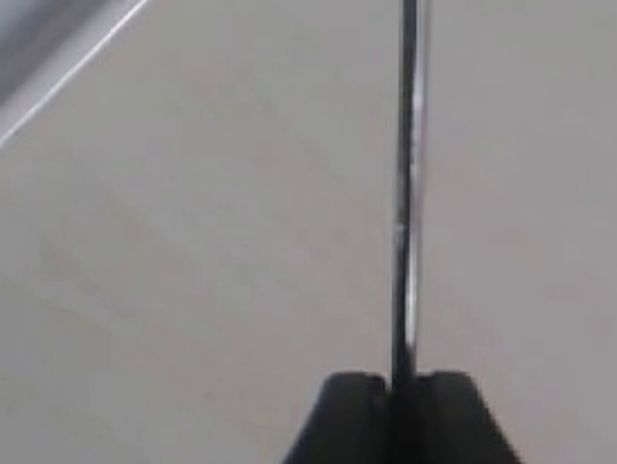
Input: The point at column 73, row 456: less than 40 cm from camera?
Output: Yes.
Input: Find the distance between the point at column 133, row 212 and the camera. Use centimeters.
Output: About 25.8 cm.
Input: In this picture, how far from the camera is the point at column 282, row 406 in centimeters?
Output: About 25.7 cm.
